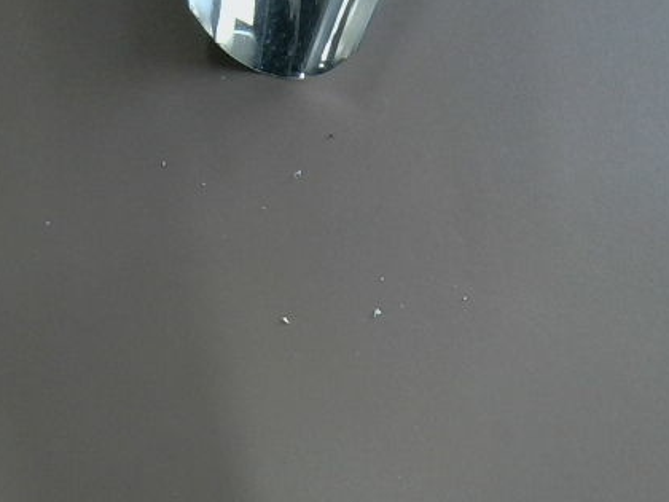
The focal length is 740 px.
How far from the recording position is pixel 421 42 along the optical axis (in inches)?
12.47

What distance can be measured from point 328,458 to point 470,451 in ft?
0.20

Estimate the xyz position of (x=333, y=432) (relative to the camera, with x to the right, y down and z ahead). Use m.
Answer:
(0.000, 0.079, 0.318)

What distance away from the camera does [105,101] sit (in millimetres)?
318

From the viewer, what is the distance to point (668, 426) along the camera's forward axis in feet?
1.04

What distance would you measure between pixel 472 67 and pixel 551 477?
7.17 inches

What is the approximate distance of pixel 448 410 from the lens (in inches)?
12.49

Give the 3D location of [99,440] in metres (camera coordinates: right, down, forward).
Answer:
(-0.101, 0.082, 0.319)

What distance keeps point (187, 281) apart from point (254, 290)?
29mm

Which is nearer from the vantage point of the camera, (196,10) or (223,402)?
(196,10)

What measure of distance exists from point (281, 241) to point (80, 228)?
84 mm

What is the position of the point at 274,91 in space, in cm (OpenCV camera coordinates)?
(-2.5, -6.7, 31.7)

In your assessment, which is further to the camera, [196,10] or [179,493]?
[179,493]

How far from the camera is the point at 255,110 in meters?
0.32

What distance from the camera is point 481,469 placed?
0.32 m

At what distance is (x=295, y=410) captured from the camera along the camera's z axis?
31.8 centimetres

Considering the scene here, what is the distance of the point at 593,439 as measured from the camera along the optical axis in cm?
31.7

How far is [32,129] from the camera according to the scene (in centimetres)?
31.9

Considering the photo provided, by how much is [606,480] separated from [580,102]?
0.17 meters

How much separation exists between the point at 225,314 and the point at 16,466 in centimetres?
11.1
